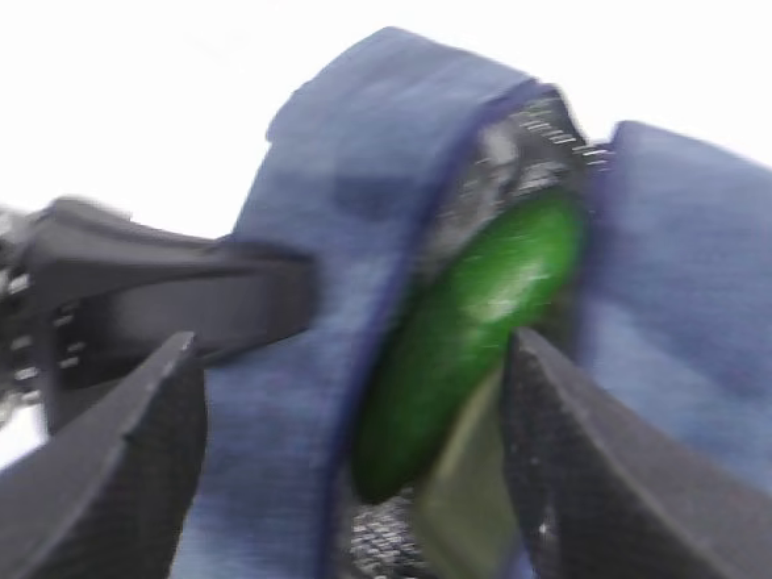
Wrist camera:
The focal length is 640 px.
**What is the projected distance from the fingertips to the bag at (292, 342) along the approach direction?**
It's 0.044 m.

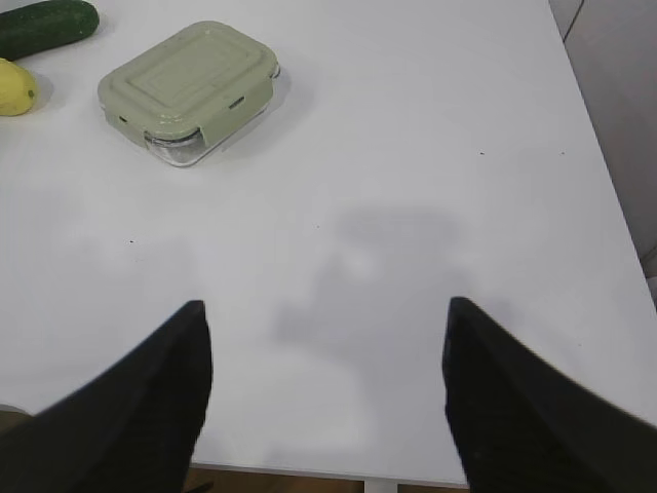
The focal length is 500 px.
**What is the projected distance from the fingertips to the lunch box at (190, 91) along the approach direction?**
It's 0.323 m.

